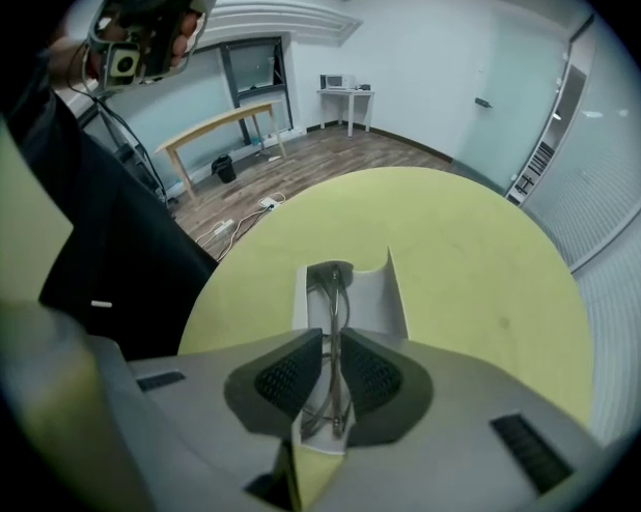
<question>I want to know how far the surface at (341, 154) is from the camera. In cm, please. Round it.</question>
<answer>about 181 cm</answer>
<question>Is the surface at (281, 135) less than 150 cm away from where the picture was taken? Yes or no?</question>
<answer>no</answer>
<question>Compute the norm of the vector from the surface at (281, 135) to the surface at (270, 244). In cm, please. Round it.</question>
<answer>about 288 cm</answer>
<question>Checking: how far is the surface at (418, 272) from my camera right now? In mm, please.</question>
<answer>about 175 mm</answer>
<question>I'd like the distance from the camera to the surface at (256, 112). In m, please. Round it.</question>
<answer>about 1.25 m</answer>
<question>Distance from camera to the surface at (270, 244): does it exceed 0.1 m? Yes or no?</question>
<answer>yes</answer>
